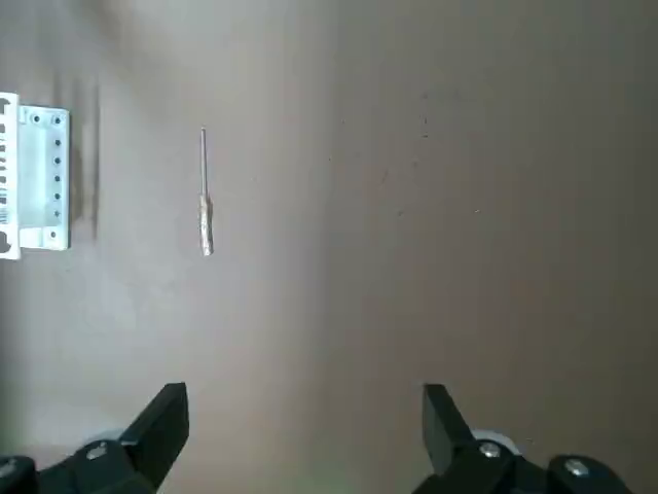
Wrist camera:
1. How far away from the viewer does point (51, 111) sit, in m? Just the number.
0.576
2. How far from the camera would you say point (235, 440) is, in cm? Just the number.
65.3
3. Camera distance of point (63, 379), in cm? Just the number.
66.3
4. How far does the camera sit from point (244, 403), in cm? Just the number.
64.4
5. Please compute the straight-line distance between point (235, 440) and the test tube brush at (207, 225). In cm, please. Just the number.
35.6
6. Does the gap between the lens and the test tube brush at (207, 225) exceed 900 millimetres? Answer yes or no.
no
